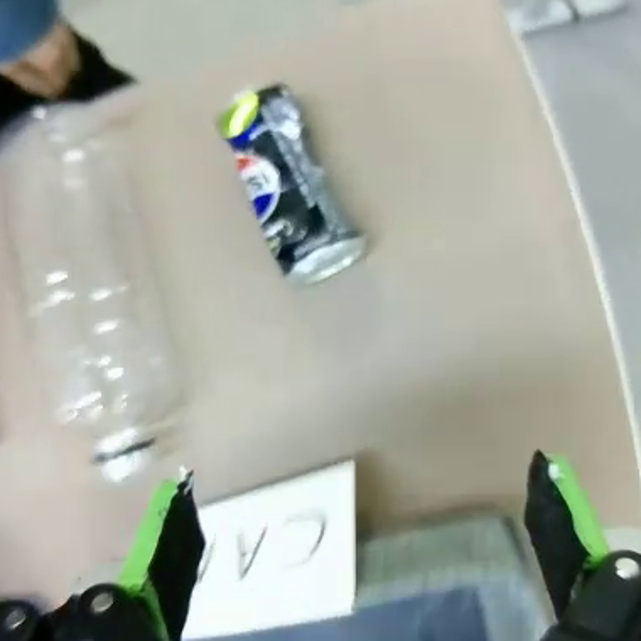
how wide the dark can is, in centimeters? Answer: 4.4
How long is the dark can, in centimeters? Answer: 12.2
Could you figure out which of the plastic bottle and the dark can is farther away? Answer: plastic bottle
